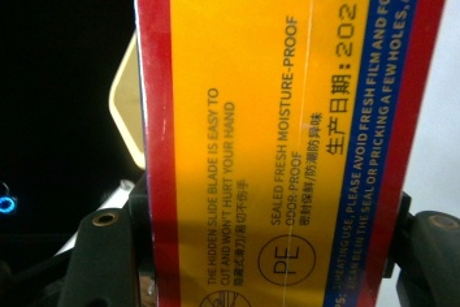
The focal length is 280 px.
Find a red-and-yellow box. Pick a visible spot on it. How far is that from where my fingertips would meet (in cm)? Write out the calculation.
Where the fingertips would meet: pixel (249, 177), depth ≈ 11.2 cm
Red-and-yellow box: pixel (277, 150), depth ≈ 6.4 cm
Forward = object depth - fingertip depth = 6.4 - 11.2 = -4.8 cm
Right of the fingertips ≈ 0.3 cm
Down from the fingertips ≈ -1.0 cm
Distance = sqrt(forward^2 + right^2 + down^2) = sqrt((-4.8)^2 + 0.3^2 + (-1.0)^2) = 4.9 cm
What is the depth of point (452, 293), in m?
0.05
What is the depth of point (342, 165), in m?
0.07
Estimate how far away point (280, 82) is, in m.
0.06
